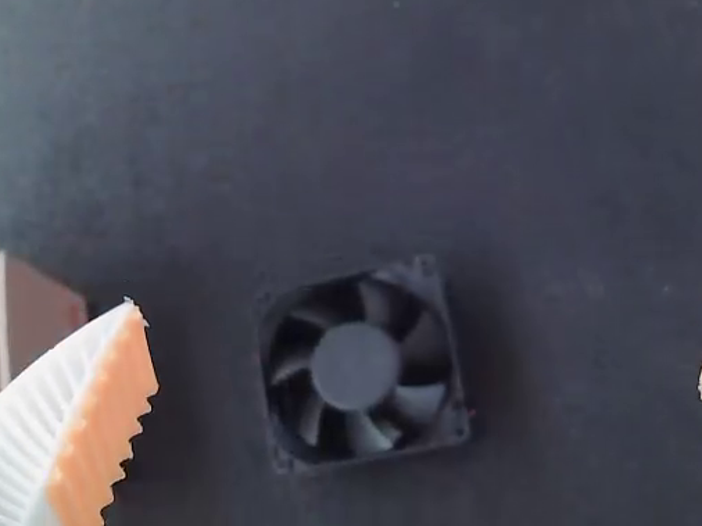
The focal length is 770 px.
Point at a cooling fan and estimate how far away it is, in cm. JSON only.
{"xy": [358, 349], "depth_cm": 34.4}
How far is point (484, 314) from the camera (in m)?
0.374
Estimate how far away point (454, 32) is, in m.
0.442
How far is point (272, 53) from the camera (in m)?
0.459
